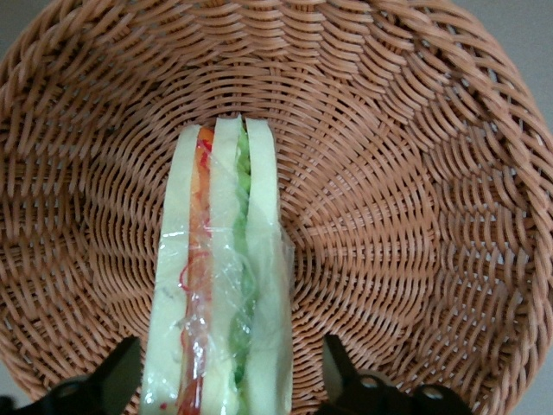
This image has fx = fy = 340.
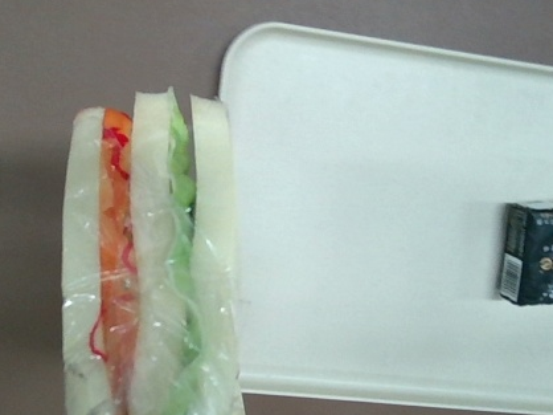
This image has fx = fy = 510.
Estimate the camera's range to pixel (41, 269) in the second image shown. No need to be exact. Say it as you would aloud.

Fourteen inches

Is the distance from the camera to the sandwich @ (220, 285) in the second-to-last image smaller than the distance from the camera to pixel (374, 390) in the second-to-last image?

No

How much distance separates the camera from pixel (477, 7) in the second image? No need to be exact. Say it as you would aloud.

Fourteen inches

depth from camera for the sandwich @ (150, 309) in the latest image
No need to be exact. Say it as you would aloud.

Four inches

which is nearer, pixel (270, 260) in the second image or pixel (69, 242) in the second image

Pixel (69, 242) in the second image

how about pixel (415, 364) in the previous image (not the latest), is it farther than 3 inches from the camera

Yes

